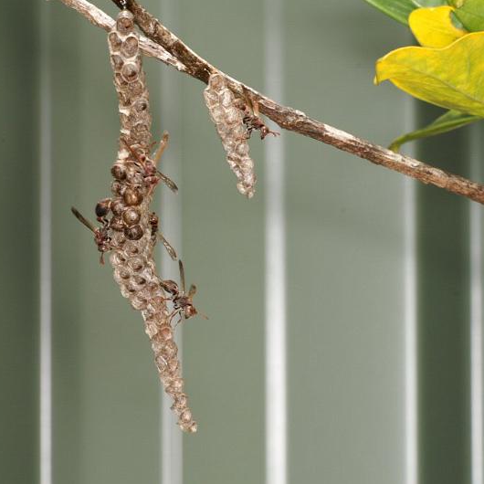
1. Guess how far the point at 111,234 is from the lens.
0.277 m.
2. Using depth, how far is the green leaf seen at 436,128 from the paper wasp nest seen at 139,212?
0.105 m.
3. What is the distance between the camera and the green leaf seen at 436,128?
0.319 m.
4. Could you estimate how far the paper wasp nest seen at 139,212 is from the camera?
0.271 m.
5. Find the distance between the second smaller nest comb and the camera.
0.259 m.
